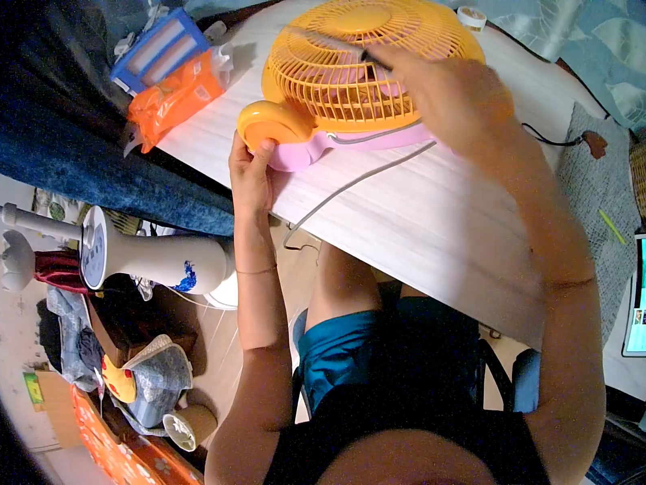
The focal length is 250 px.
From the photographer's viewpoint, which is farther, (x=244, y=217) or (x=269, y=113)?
(x=244, y=217)

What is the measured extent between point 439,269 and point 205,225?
0.797 m

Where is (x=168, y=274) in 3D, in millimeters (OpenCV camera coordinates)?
(-764, 155, 1041)

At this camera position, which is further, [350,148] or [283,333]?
[283,333]

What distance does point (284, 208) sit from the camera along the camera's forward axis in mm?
335

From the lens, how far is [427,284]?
27.9cm

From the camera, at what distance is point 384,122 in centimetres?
24.0

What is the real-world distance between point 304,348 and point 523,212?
53.4cm

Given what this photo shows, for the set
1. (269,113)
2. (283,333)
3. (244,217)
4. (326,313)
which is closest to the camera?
(269,113)

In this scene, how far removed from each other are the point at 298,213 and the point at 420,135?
20.1cm

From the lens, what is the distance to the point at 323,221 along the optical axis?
1.055ft

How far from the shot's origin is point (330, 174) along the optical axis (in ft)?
1.079

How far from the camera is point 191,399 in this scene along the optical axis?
1.191m

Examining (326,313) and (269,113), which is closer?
(269,113)

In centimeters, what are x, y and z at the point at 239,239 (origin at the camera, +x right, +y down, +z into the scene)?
(-11.1, -0.4, 31.7)

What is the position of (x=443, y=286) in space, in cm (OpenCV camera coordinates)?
(14.6, 5.5, 27.3)

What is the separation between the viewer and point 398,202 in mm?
298

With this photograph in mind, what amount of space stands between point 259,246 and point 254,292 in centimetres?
6.6

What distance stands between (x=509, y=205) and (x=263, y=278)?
1.136ft

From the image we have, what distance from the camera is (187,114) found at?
16.23 inches

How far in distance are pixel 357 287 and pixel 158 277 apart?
1022 millimetres

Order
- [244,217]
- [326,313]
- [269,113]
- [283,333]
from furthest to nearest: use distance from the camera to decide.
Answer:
1. [326,313]
2. [283,333]
3. [244,217]
4. [269,113]

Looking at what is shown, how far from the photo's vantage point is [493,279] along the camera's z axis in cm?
25.4
